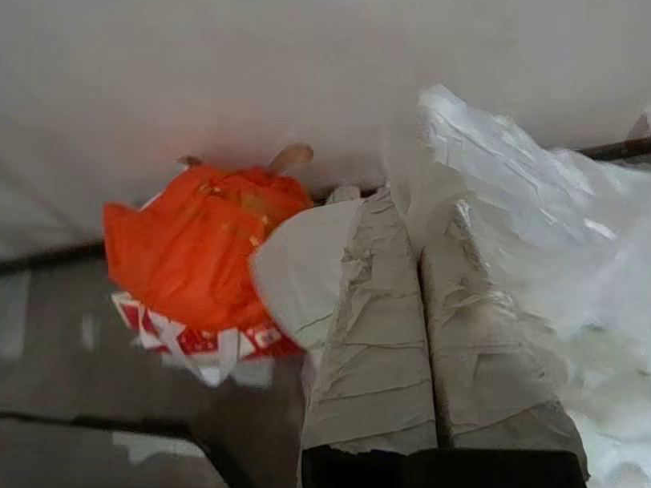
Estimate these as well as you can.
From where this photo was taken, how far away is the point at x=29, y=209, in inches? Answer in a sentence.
The point at x=29, y=209 has a depth from the camera of 29.5 inches.
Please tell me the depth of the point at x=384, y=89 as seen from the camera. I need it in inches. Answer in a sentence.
The z-distance from the camera to the point at x=384, y=89 is 23.6 inches.
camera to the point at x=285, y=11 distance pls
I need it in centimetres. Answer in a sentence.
The range from the camera to the point at x=285, y=11 is 46.8 centimetres.
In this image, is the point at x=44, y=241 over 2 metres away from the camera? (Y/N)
N
